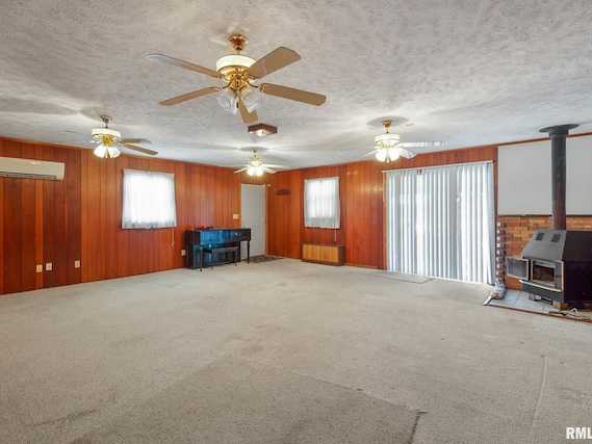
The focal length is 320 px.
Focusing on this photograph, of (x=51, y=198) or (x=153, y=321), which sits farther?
(x=51, y=198)

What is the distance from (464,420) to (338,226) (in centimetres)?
592

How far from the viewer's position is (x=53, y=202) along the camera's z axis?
5326 mm

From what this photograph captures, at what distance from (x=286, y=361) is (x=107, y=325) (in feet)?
7.10

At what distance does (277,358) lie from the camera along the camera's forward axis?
2800 millimetres

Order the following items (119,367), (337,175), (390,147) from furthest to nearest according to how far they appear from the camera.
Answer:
(337,175) → (390,147) → (119,367)

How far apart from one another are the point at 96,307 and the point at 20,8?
358 centimetres

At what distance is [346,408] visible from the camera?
2109 millimetres

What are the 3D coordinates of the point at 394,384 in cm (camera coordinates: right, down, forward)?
(72, 119, 241)

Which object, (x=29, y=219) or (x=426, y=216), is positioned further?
(x=426, y=216)

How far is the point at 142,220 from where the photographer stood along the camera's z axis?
6.46 metres

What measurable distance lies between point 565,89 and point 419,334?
8.94 ft

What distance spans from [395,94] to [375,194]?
4.11 meters

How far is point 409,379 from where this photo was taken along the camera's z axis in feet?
8.16

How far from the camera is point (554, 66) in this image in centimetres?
263

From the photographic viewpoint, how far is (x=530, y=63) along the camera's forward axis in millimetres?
2588

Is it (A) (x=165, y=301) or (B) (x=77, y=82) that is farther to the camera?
(A) (x=165, y=301)

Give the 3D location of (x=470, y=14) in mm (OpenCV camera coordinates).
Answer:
(1012, -1209, 1923)

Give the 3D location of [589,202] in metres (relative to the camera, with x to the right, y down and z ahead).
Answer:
(4.22, -0.28, 4.84)

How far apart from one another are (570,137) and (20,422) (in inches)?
275

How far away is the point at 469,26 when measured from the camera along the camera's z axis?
2055 mm

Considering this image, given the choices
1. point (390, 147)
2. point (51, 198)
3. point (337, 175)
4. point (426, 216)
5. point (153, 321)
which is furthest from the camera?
point (337, 175)

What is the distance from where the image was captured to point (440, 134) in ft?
16.0
